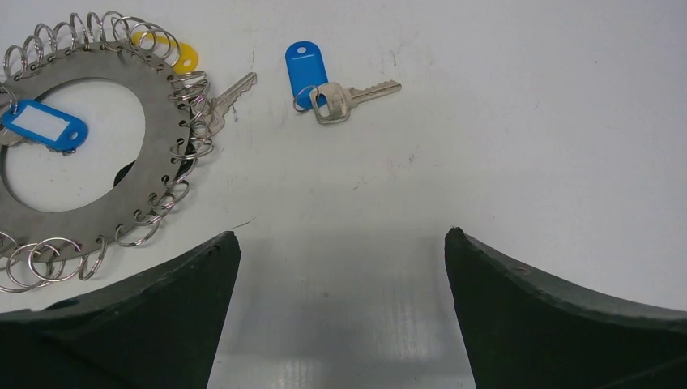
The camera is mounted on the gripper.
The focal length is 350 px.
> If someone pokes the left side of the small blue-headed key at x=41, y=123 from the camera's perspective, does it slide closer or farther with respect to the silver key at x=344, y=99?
Closer.
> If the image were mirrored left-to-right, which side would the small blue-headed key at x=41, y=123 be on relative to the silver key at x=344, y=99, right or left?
Right.
